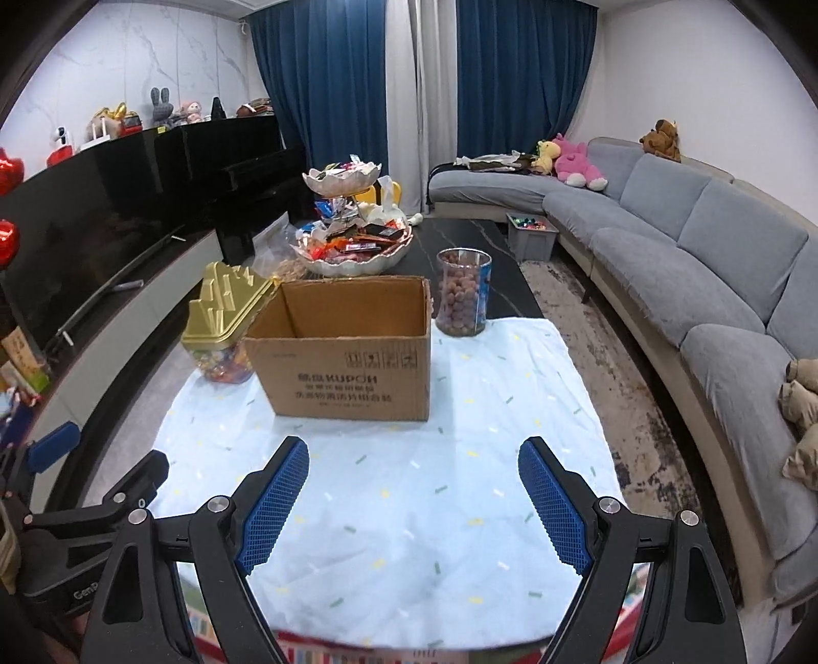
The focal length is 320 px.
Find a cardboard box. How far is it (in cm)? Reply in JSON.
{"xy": [342, 349], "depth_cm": 35.0}
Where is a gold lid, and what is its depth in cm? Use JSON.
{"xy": [234, 293], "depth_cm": 48.7}
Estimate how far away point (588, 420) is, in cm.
41.0
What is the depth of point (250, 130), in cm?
178.2
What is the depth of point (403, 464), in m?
0.386
